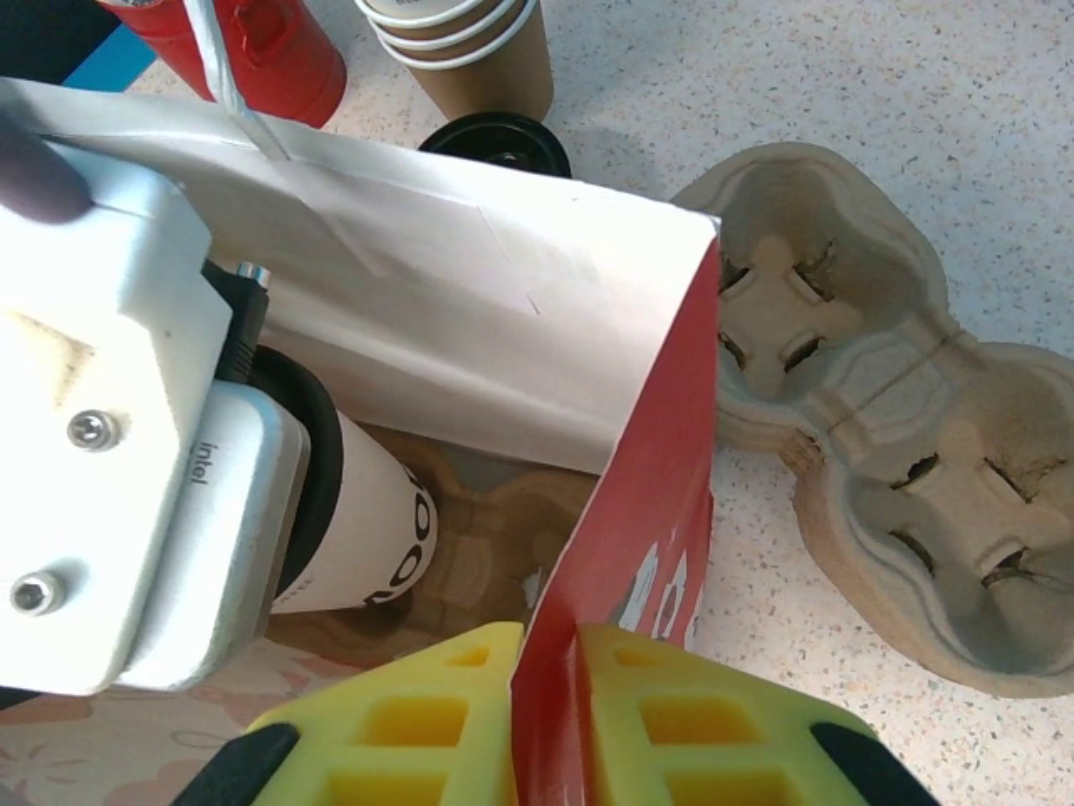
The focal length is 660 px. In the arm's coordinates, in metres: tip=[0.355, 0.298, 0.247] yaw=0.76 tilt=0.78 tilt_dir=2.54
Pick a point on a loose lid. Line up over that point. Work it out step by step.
Loose lid: pixel (494, 143)
Where the gripper would land: (549, 653)
Offset right in the image ≈ -0.063 m
Offset up in the image ≈ 0.244 m
Image right, in the arm's axes = (cos(yaw), sin(yaw)) = (cos(0.76), sin(0.76)) = (0.725, 0.689)
Image up, in the arm's axes = (-sin(yaw), cos(yaw)) = (-0.689, 0.725)
Move = offset right · image right + offset up · image up = -0.063 · (0.725, 0.689) + 0.244 · (-0.689, 0.725) = (-0.214, 0.133) m
Goal = tip + move = (0.355, 0.298) + (-0.214, 0.133) = (0.141, 0.431) m
Distance to move = √((-0.214)² + 0.133²) = 0.252 m
Lined up already (within 0.02 m)? 0.252 ≥ 0.02, so no
